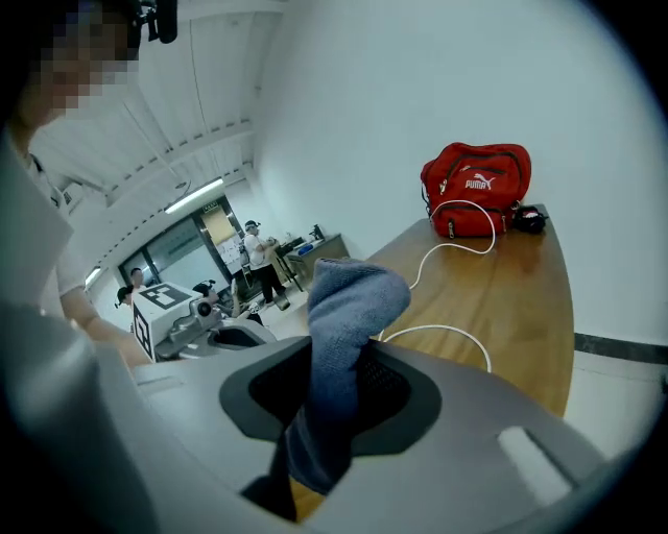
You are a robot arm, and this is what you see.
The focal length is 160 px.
Looking at this photo, is point [449, 342] farther from the camera than point [233, 148]? Return a boolean. false
Compare the depth of point [229, 259] and point [350, 226]. Which is farther? point [229, 259]
Please tell me the depth of point [360, 298] as seen from the camera. around 0.09 m
